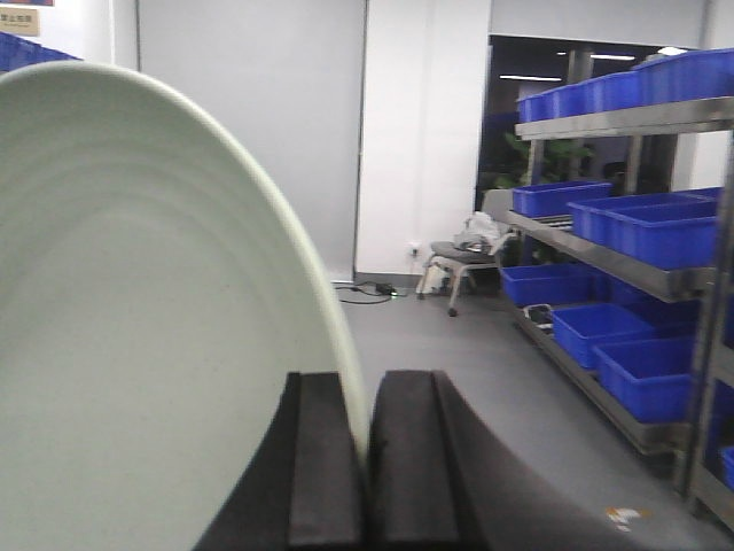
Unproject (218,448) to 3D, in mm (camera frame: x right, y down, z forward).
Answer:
(-39, 51, 151)

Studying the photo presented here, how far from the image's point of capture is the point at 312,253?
124mm

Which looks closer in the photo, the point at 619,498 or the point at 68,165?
the point at 68,165

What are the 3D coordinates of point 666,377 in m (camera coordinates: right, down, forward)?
(1.000, 0.403, 1.909)

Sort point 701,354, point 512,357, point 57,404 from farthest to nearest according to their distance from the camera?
point 512,357, point 701,354, point 57,404

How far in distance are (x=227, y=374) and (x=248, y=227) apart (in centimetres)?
4.0

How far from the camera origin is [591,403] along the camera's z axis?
95.66 inches

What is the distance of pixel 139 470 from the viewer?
16.2cm

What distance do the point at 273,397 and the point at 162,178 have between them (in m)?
0.066

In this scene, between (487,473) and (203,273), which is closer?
(487,473)

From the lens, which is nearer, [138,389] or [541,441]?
[138,389]

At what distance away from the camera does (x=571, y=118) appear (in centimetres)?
253.4

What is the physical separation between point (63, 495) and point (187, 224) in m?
0.089

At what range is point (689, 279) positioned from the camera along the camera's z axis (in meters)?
1.786

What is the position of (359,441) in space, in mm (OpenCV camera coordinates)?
(-1, 29, 88)

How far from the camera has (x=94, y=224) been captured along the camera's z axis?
0.168 meters

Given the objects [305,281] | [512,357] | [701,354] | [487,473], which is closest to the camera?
[487,473]

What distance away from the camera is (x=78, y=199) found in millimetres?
168

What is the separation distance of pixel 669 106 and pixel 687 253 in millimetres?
475

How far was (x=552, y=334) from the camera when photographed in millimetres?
2767

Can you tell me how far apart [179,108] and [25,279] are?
0.271ft

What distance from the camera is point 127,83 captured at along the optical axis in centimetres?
14.3

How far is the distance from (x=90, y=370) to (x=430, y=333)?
3049 mm
